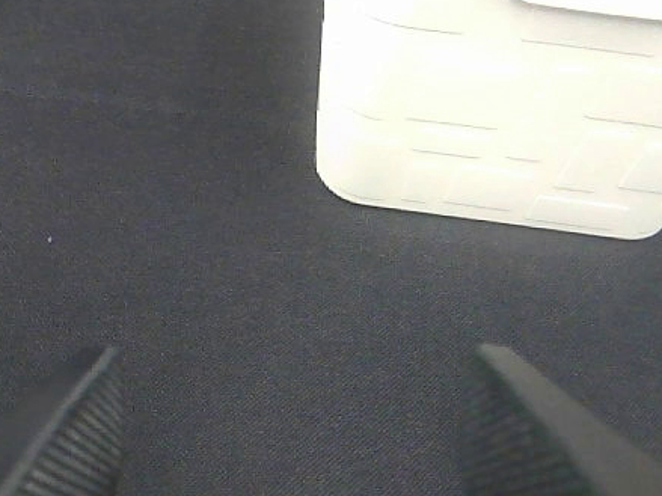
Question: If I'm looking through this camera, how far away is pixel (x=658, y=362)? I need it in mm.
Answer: 421

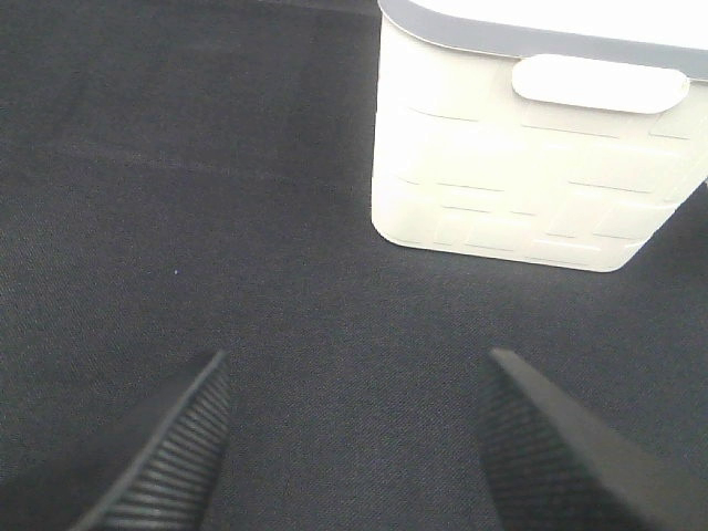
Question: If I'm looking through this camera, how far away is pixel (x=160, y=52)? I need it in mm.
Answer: 595

